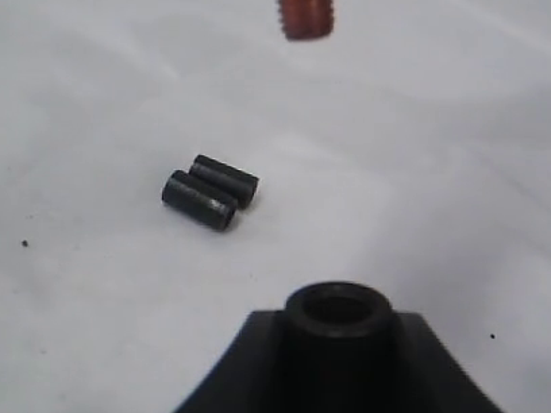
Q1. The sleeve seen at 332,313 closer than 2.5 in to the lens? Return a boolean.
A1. False

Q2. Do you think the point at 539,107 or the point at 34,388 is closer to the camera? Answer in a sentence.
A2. In the depth comparison of the point at 539,107 and the point at 34,388, the closer one is the point at 34,388.

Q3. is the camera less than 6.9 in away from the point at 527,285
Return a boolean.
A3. False

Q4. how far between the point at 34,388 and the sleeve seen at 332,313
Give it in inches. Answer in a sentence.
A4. The distance from the point at 34,388 to the sleeve seen at 332,313 is 6.5 in.

